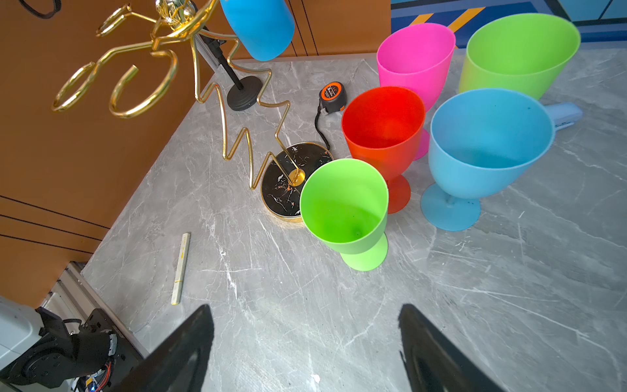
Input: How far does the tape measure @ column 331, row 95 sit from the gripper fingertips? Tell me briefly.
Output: From the end effector fingertips to the tape measure @ column 331, row 95 it is 438 mm.
